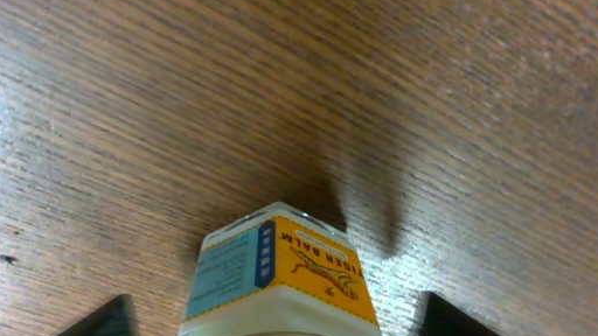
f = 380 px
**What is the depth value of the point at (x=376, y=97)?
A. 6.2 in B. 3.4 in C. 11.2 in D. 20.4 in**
B

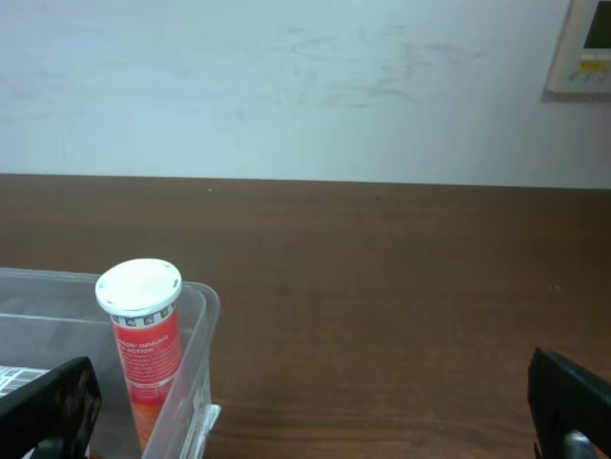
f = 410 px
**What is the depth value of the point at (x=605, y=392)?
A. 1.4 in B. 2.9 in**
B

